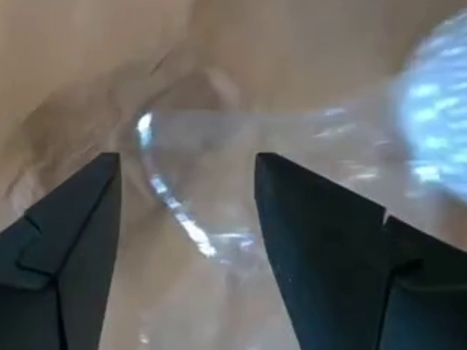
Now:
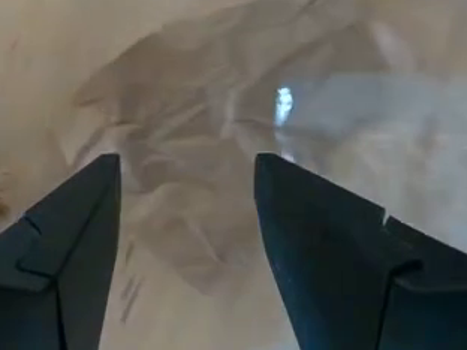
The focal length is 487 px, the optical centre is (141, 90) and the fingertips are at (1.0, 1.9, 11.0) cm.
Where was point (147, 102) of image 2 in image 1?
[52, 146]
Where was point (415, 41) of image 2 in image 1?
[242, 78]
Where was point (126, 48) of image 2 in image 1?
[35, 108]
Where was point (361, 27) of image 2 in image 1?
[200, 73]
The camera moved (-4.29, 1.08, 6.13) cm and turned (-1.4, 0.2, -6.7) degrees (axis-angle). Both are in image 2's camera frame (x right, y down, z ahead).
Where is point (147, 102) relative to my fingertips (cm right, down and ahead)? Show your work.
Same point in image 1: (52, 146)
Lens distortion: small
Corrected for the turn = (52, 146) rotated by (1.4, -0.2, 6.7) degrees = (45, 123)
Shift in x = 45 - 147 = -102 px
Pixels from centre = 45 - 141 = -96 px
Depth = (focal length × move right - pixels from centre × move ahead) / shift = (487 × (-4.29) - (-96) × 6.13) / (-102) = (-2089.23 - (-588.48)) / (-102) = -1500.75 / (-102) = 14.7 cm
Right of the camera = (x - centre x) × depth / focal length = (147 - 141) × 14.7 / 487 = 0.2 cm
Down from the camera = (y - centre y) × depth / focal length = (102 - 90) × 14.7 / 487 = 0.4 cm
Offset = (right, down, depth) - fingertips = (0.2, 0.4, 14.7) - (1.0, 1.9, 11.0) = (-0.8, -1.5, 3.7) cm
Would the fingertips close on that exact spot? no
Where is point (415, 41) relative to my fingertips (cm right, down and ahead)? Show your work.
Same point in image 1: (242, 78)
Lens distortion: small
Corrected for the turn = (242, 78) rotated by (1.4, -0.2, 6.7) degrees = (242, 78)
Shift in x = 242 - 415 = -173 px
Pixels from centre = 242 - 141 = 101 px
Depth = (focal length × move right - pixels from centre × move ahead) / shift = (487 × (-4.29) - 101 × 6.13) / (-173) = (-2089.23 - 619.13) / (-173) = -2708.36 / (-173) = 15.7 cm
Right of the camera = (x - centre x) × depth / focal length = (415 - 141) × 15.7 / 487 = 8.8 cm
Down from the camera = (y - centre y) × depth / focal length = (41 - 90) × 15.7 / 487 = -1.6 cm
Offset = (right, down, depth) - fingertips = (8.8, -1.6, 15.7) - (1.0, 1.9, 11.0) = (7.8, -3.5, 4.7) cm
Would the fingertips close on that exact spot? no
